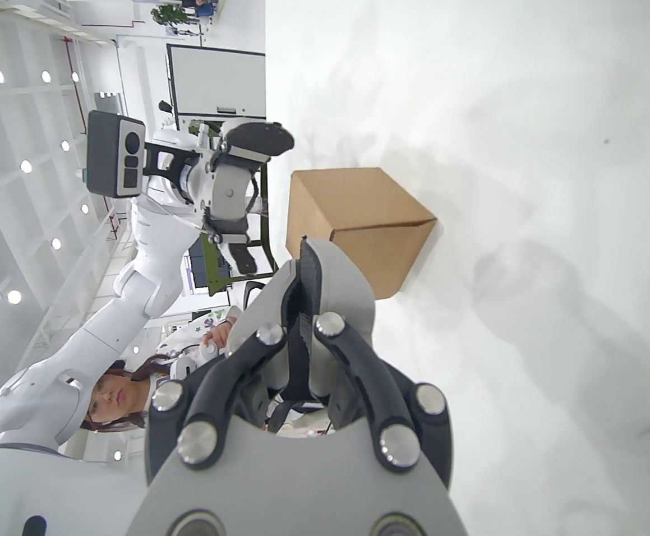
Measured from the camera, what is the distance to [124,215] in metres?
5.466

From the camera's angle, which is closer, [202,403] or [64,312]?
[202,403]

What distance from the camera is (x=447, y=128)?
161 millimetres

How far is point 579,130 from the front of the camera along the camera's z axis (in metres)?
0.101

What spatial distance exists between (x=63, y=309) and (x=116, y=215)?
7.343 feet

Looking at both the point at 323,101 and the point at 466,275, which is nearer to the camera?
the point at 466,275

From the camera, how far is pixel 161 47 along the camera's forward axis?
160.06 inches

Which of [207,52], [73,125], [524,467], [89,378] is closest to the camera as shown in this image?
[524,467]

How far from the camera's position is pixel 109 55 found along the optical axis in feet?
13.686

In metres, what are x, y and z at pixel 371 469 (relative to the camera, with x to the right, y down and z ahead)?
(0.010, 0.042, 0.056)

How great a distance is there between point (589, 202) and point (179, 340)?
109.5cm

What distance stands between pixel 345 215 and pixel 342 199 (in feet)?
0.064

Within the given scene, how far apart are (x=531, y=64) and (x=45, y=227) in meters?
6.144

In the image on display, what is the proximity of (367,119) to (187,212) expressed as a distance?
0.297 m

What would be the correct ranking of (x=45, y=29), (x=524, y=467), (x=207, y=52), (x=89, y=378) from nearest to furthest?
1. (x=524, y=467)
2. (x=89, y=378)
3. (x=207, y=52)
4. (x=45, y=29)

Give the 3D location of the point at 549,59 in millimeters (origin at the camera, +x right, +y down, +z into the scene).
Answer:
(97, -90, 104)

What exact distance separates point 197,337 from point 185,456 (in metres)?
1.006

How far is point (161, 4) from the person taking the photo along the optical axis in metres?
3.268

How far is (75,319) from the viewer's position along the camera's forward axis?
4390 millimetres

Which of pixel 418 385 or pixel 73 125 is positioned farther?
pixel 73 125

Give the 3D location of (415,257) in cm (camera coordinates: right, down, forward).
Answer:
(7.0, -0.9, 20.8)

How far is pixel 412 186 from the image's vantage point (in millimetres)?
199

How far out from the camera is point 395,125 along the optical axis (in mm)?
203
